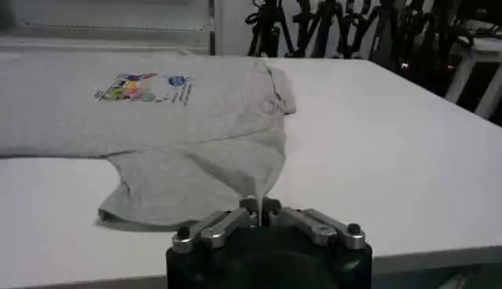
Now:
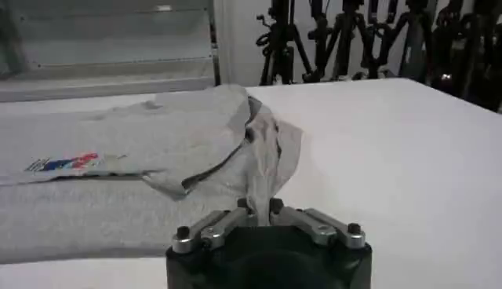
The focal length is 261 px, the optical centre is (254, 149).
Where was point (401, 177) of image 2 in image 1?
[365, 121]
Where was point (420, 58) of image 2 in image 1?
[387, 49]
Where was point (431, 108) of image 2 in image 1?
[389, 83]
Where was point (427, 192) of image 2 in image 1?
[380, 130]
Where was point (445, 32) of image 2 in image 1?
[408, 27]
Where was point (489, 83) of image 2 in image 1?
[439, 75]
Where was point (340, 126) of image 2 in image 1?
[321, 89]
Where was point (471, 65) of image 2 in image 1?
[427, 58]
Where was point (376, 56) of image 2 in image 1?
[350, 43]
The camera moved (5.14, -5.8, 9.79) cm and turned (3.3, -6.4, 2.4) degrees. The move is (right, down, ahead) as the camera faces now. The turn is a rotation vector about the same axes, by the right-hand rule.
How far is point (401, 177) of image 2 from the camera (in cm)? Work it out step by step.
In image 1: (365, 121)
Lens distortion: small
Corrected for the turn = (365, 121) rotated by (-3.3, 6.4, -2.4) degrees = (400, 130)
Shift in y = 130 - 177 = -47 px
Pixels from centre = 130 - 149 = -19 px
Depth = (focal length * move down - pixels from centre * move ahead) / shift = (261 * (-5.8) - (-19) * 9.79) / (-47) = (-1513.8 - (-186.01)) / (-47) = -1327.79 / (-47) = 28.3 cm
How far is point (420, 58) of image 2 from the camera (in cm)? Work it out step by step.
In image 1: (387, 49)
Lens distortion: small
Corrected for the turn = (387, 49) rotated by (-3.3, 6.4, -2.4) degrees = (418, 54)
Shift in y = 54 - 58 = -4 px, too small to triangulate
Depth ≈ 107.4 cm
